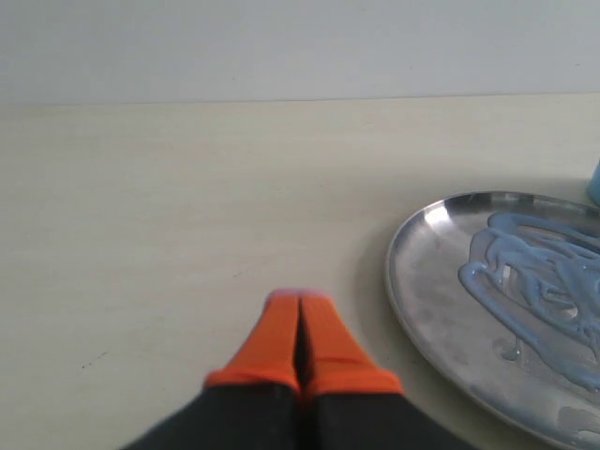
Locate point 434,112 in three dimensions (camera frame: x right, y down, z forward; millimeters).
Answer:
(185, -124, 630)

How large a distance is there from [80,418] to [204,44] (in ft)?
1.53

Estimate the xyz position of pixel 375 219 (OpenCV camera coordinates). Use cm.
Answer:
(7.2, 1.5, 43.1)

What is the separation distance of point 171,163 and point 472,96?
0.44 meters

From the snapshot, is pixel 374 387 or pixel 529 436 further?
pixel 529 436

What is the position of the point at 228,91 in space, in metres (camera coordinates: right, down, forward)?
(-0.097, -0.156, 0.641)

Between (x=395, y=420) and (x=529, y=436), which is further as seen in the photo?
(x=529, y=436)

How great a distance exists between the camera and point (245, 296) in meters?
0.35

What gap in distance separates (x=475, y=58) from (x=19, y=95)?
0.62 meters

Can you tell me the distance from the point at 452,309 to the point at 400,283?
4.1cm

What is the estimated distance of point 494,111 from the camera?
634 millimetres

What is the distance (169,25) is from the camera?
583 mm

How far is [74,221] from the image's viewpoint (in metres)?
0.42

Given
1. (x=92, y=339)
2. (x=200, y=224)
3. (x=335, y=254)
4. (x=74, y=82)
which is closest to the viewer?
(x=92, y=339)

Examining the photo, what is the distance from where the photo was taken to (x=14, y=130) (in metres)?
0.57

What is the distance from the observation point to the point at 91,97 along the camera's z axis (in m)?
0.63

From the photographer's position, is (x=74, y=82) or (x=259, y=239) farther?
(x=74, y=82)

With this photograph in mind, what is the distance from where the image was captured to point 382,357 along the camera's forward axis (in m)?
0.31

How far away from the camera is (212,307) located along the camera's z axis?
341mm

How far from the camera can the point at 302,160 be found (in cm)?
51.9

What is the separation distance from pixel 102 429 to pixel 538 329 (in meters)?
0.29

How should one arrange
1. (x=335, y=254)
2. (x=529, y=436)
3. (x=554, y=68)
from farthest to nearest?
(x=554, y=68) → (x=335, y=254) → (x=529, y=436)

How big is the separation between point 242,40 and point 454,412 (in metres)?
0.50
